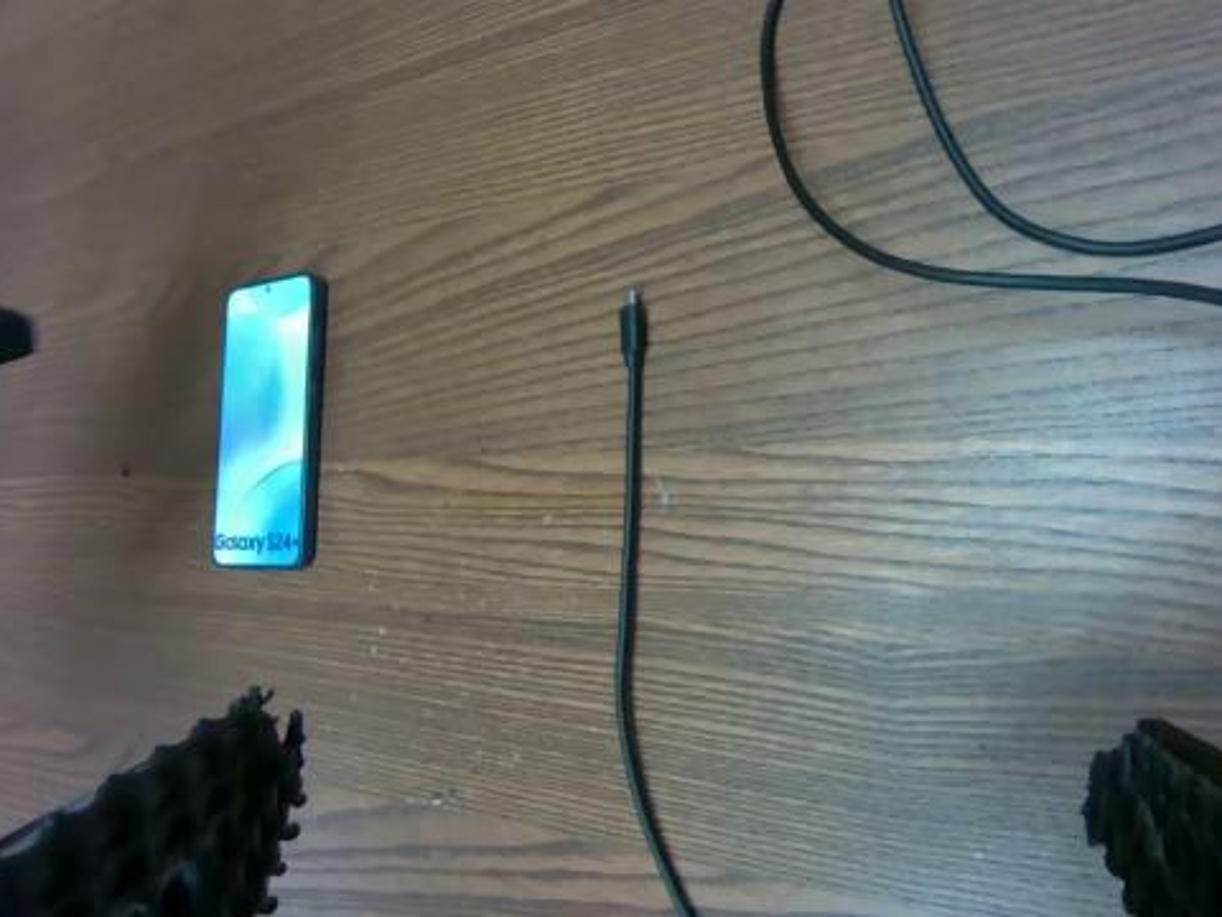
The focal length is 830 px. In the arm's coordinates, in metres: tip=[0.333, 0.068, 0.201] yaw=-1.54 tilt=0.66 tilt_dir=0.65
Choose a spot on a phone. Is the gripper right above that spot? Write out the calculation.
Phone: pixel (276, 306)
Where the gripper would land: (973, 609)
Offset right in the image ~ -0.365 m
Offset up in the image ~ 0.148 m
Image right, in the arm's axes = (cos(yaw), sin(yaw)) = (cos(-1.54), sin(-1.54)) = (0.031, -1.000)
Image up, in the arm's axes = (-sin(yaw), cos(yaw)) = (1.000, 0.031)
Move = offset right * image right + offset up * image up = -0.365 * (0.031, -1.000) + 0.148 * (1.000, 0.031) = (0.137, 0.370) m
Goal = tip + move = (0.333, 0.068) + (0.137, 0.370) = (0.470, 0.438) m
Distance to move = sqrt(0.137**2 + 0.370**2) = 0.395 m
Lined up (within 0.02 m)? 0.395 >= 0.02, so no
